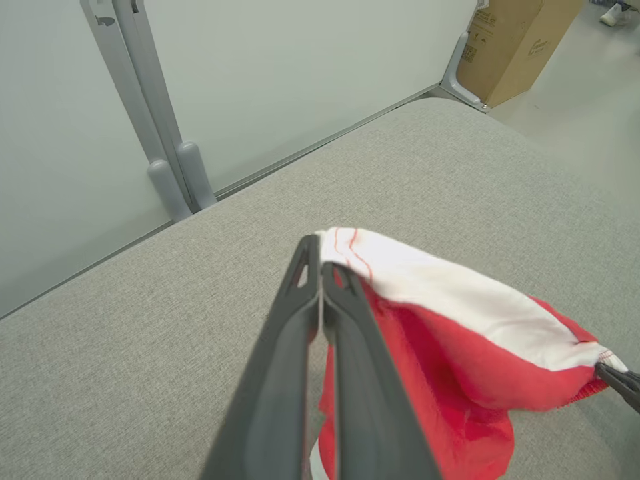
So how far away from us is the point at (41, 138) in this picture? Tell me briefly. Somewhere near 39.7 cm.
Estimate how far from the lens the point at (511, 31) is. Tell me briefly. Around 93.2 cm.
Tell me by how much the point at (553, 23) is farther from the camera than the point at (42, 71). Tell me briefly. Around 61.5 cm, I think.
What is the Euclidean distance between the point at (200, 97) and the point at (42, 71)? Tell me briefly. 22.1 cm or so.
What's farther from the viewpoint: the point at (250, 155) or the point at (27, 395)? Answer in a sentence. The point at (250, 155) is the farther one.
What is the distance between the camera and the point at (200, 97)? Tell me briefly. Somewhere near 53.0 cm.
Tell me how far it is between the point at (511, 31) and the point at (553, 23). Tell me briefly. About 16.6 cm, straight-line.
